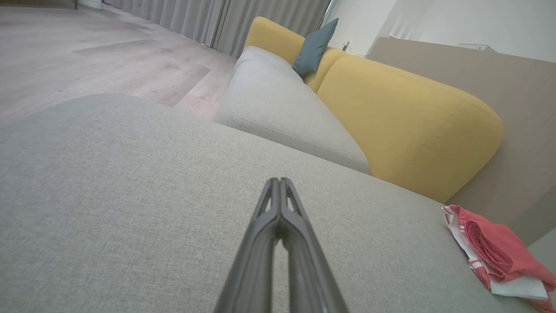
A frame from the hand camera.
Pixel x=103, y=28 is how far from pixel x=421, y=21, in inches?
The distance is about 107.8 in.
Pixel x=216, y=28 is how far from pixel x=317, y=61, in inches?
The distance is about 87.8 in.
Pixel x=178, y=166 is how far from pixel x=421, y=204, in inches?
The distance is about 22.2 in.
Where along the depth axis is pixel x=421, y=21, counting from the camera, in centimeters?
Its depth is about 160.5 cm.
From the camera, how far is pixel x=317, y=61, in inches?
Close to 68.0 in.
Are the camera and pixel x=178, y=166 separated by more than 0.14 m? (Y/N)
Y.
